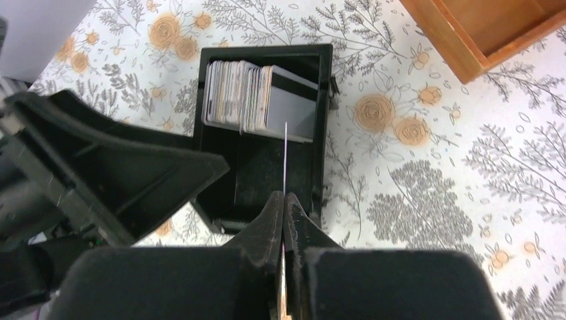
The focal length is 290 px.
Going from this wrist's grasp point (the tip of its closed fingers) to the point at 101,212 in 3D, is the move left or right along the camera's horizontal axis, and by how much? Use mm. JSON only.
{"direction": "left", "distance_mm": 103}

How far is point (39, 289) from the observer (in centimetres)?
28.0

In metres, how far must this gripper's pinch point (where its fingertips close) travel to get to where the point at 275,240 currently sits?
0.07

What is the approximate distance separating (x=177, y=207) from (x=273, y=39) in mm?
221

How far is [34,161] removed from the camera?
6.21 inches

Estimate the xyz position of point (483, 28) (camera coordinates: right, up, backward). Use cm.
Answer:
(18.5, 12.7, -26.7)

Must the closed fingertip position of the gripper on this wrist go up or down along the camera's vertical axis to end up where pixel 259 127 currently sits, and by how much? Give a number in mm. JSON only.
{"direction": "up", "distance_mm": 49}

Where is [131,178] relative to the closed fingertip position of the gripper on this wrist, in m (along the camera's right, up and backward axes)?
(-0.095, 0.009, -0.028)

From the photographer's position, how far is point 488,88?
26.8cm

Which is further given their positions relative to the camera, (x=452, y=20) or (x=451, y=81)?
(x=451, y=81)

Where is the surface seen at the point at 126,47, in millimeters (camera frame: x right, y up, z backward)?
(-210, 153, -377)

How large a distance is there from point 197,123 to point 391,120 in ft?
0.62

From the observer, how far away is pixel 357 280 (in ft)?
0.10

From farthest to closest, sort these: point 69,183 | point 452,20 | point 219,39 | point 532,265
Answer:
point 219,39, point 532,265, point 452,20, point 69,183

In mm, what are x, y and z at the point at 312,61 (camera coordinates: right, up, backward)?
(22, 85, -238)

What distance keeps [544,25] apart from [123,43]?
1.467ft

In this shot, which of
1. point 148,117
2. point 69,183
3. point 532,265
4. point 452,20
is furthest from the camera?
point 148,117

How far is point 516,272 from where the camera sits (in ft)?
0.85

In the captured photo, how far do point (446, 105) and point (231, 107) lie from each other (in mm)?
205

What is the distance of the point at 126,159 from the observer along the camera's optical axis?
0.17 m

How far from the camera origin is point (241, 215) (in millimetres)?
303

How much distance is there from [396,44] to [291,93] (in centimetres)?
12.6

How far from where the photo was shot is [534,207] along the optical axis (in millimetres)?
256

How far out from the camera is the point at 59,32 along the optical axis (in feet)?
1.35

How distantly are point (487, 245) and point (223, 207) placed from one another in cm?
25.8

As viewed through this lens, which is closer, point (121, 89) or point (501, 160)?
point (501, 160)

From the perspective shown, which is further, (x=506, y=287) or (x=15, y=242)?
(x=506, y=287)
